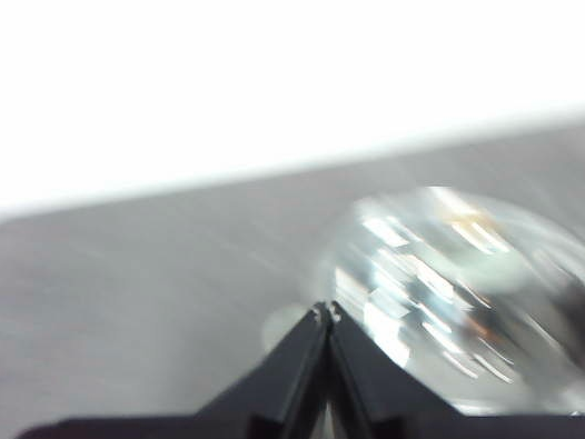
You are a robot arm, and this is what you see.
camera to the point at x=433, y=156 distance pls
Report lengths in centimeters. ~89.8 cm
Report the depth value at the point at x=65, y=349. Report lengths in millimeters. ~575 mm
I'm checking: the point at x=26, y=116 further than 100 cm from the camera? No
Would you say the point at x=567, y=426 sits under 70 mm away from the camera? Yes
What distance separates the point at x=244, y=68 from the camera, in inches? ~31.7 in
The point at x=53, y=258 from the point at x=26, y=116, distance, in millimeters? ~222 mm
